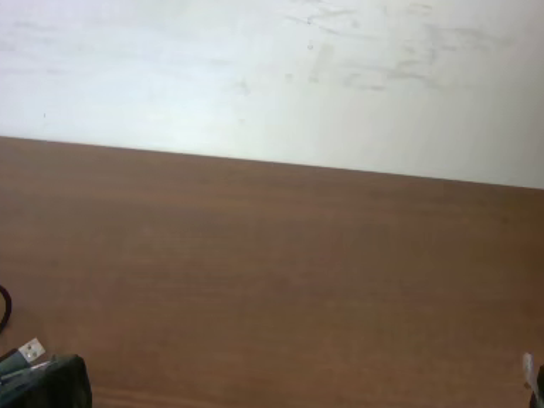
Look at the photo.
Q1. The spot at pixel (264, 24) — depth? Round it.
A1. 56 cm

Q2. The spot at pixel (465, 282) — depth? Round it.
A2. 41 cm

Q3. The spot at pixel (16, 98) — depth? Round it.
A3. 64 cm

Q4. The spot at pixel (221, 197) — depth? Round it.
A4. 54 cm

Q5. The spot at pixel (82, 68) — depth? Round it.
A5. 61 cm

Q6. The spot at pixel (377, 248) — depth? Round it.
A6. 46 cm

